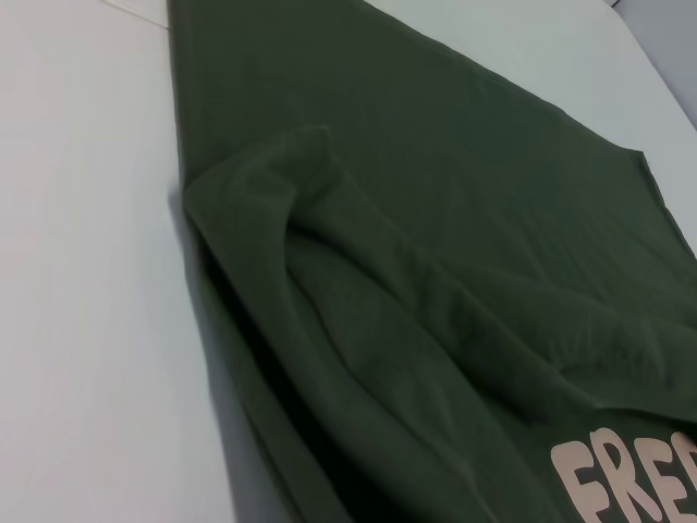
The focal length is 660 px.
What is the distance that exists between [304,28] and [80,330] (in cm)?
26.5

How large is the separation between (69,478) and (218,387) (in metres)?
0.056

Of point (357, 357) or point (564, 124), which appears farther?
point (564, 124)

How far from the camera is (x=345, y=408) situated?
0.241 meters

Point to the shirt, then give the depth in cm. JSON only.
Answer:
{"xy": [328, 328], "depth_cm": 26.1}

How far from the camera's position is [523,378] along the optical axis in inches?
12.35

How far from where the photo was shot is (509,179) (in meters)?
0.463

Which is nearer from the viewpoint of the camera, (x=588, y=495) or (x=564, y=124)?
(x=588, y=495)

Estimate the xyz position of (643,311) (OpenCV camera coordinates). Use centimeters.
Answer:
(21.4, 3.2, 47.5)

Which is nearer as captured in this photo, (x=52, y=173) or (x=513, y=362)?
(x=52, y=173)

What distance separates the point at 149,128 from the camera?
0.891 ft

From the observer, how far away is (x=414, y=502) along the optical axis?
23.4cm

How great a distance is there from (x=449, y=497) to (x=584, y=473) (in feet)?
0.359

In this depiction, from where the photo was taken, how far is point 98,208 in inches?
9.16

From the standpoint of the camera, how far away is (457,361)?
30.5cm

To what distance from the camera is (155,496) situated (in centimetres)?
18.8

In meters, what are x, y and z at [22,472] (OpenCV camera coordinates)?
(-0.081, 0.053, 0.170)

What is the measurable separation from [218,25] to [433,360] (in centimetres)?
20.4
